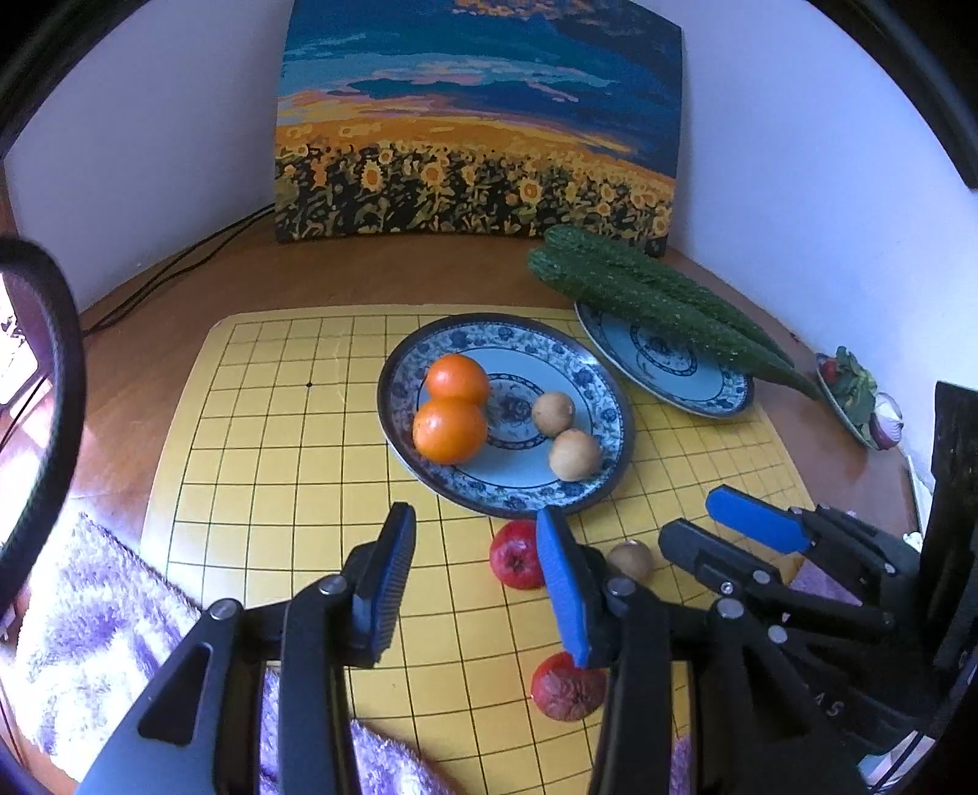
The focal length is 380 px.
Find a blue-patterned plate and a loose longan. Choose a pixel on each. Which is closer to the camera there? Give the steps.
Blue-patterned plate: at (587, 380), depth ~ 23.8 cm
Loose longan: at (633, 560), depth ~ 15.0 cm
Depths: 15.0 < 23.8
Closer: loose longan
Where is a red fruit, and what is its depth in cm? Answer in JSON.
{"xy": [514, 554], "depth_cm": 14.0}
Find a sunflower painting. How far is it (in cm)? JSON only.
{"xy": [477, 123], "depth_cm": 30.4}
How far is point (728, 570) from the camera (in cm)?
10.3
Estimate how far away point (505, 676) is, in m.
0.13
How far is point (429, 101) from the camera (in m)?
0.28
